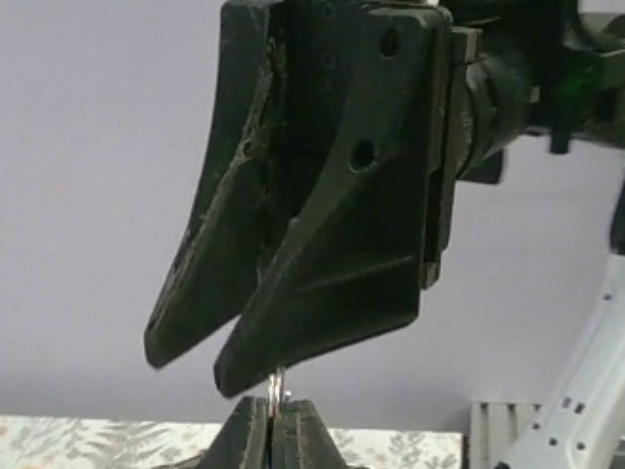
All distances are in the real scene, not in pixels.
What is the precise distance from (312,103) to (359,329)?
0.252 ft

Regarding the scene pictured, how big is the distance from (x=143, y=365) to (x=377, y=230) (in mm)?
725

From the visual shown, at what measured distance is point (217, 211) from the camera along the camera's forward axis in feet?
0.780

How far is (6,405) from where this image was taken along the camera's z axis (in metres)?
0.972

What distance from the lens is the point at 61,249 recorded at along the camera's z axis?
0.864m

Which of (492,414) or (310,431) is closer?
(310,431)

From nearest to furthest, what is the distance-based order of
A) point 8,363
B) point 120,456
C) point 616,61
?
point 616,61 < point 120,456 < point 8,363

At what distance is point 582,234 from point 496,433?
22.9 centimetres

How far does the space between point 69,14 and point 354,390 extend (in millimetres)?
511

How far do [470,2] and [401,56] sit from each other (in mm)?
92

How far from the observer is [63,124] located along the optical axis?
80.4 centimetres

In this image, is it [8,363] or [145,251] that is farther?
[8,363]

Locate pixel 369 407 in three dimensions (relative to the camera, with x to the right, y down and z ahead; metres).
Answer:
(0.068, 0.208, 0.873)

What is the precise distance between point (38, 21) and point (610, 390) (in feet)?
2.090

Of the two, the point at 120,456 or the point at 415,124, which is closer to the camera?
the point at 415,124

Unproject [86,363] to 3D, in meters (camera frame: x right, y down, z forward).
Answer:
(-0.289, 0.164, 0.920)

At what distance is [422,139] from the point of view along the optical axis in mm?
226

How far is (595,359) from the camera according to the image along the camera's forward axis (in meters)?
0.509

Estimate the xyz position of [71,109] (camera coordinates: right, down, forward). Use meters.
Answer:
(-0.257, -0.132, 0.796)

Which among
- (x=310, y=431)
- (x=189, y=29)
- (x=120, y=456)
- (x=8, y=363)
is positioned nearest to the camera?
(x=310, y=431)

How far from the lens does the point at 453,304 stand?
80.5cm

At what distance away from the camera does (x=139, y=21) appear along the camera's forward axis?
29.43 inches

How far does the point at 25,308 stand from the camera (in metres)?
0.906
